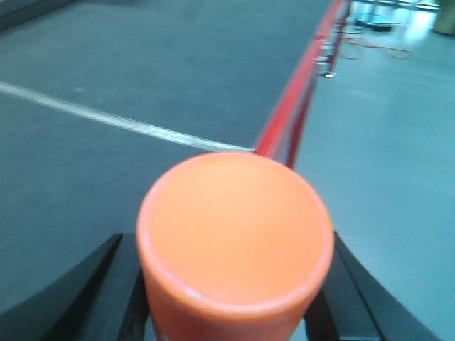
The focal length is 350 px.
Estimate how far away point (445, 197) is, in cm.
163.5
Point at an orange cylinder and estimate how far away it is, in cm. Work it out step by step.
Location: (234, 235)
Endpoints: (138, 246), (333, 246)
Size in the image = 333 − 138 = 195 px
Physical size ≈ 4.7 cm
Distance = focal length × physical size ÷ size in the image = 350 × 4.7 ÷ 195 = 8.4 cm
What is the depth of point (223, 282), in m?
0.077
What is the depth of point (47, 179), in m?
0.606
